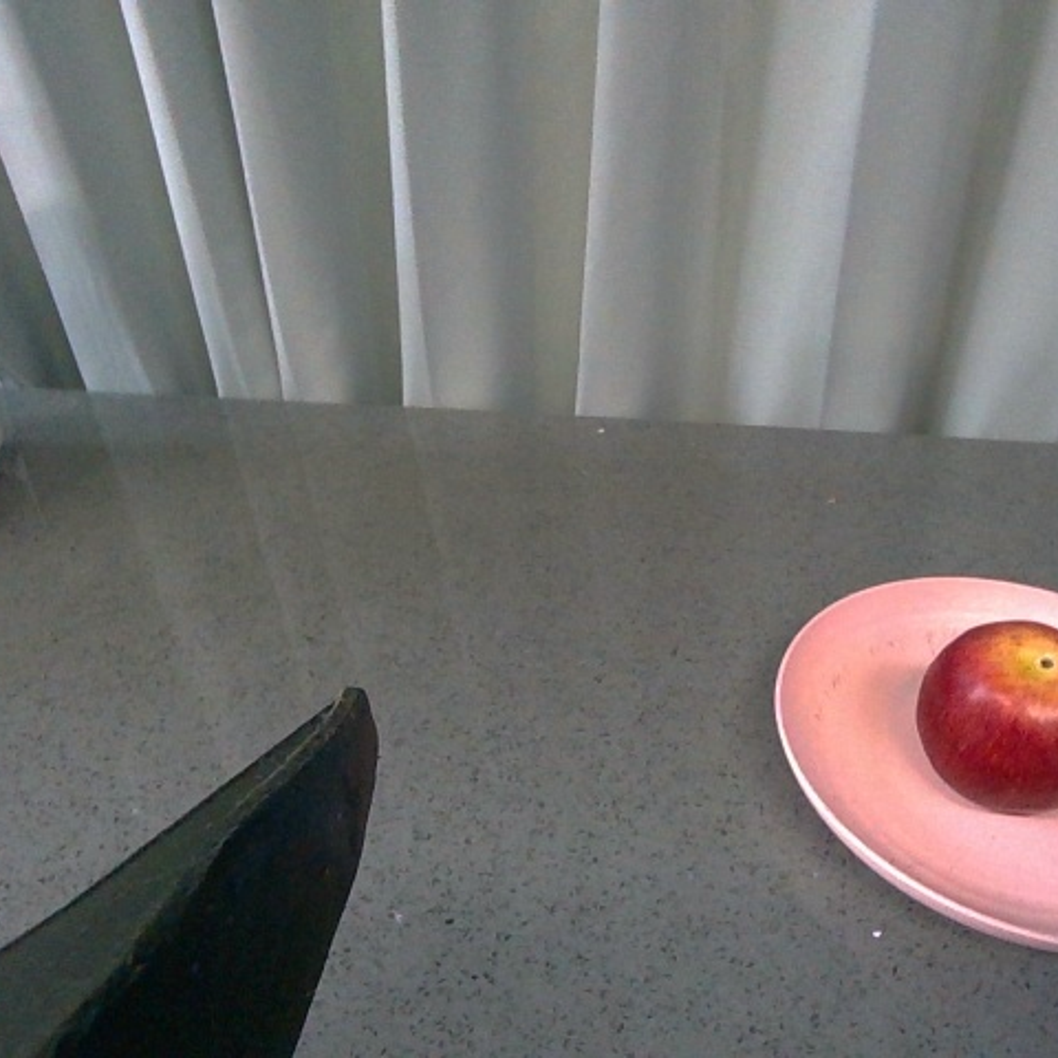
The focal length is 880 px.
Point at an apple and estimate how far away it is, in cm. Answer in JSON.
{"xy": [1010, 688], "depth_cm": 35.4}
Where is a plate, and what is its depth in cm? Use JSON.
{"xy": [986, 876], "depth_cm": 35.7}
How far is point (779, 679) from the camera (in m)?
0.423
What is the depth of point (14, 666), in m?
0.477
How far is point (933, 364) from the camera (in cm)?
72.1
